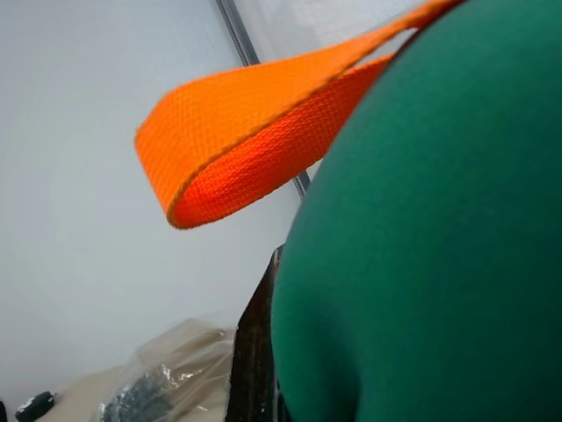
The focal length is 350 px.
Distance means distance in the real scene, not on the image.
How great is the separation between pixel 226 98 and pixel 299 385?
0.174ft

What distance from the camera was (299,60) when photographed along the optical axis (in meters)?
0.067

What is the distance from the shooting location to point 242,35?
0.803 metres

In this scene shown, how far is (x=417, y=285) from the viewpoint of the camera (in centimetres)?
5.3

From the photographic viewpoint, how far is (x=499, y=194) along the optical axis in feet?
0.169

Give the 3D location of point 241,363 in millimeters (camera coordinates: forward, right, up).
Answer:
(66, -7, -29)

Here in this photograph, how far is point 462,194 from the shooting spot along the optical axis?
0.173 feet

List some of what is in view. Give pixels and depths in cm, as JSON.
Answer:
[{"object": "teal panel", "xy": [438, 264], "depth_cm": 5.3}]

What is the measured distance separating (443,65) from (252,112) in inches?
1.28

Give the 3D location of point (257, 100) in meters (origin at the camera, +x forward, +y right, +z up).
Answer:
(0.063, -0.003, 0.020)

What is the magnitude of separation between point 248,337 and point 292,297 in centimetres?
1.5

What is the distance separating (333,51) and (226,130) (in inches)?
1.20

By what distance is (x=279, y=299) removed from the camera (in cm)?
6.3

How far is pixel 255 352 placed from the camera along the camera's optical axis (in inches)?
2.61

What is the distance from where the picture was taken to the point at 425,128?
0.055m
